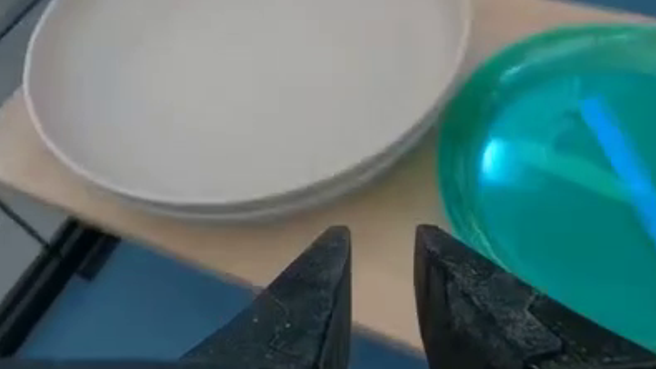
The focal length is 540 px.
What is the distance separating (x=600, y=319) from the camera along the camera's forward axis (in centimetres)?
18.2

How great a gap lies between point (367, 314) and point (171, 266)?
0.219m

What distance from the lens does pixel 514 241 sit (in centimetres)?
20.1

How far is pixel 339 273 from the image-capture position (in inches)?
3.29

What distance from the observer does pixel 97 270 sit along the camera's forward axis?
38.0 cm

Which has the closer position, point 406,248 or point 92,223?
point 406,248

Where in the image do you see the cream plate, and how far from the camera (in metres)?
[244, 50], 0.269 metres

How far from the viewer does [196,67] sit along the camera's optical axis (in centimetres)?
26.5

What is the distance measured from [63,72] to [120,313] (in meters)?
0.183

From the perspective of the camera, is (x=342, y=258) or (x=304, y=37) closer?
(x=342, y=258)

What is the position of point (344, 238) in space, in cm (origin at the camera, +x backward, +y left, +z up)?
(-9.9, -0.3, -1.0)

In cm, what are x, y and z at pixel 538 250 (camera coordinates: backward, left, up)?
(-19.8, -7.8, -2.4)

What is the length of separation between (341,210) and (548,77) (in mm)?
108

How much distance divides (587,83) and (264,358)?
21.8 centimetres

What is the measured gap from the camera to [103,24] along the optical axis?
0.837 feet

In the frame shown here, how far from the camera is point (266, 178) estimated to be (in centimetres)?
22.5

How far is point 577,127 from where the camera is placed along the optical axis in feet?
0.730

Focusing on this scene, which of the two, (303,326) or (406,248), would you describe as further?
(406,248)
